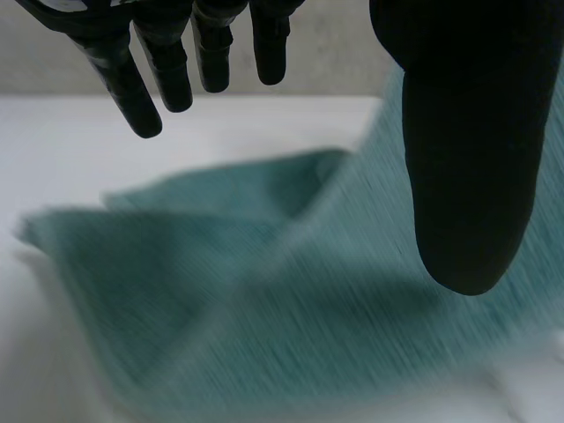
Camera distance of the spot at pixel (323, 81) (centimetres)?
I'd estimate 86.7 cm.
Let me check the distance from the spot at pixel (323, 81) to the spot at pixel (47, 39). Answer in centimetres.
Estimated: 58.0 cm.
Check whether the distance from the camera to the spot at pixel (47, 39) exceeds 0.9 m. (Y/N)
N.
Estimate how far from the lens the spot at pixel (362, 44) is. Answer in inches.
Maybe 34.7 in.
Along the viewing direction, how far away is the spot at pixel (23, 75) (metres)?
The spot at pixel (23, 75) sits about 0.529 m away.
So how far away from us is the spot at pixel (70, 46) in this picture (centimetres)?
54.5 cm or so.
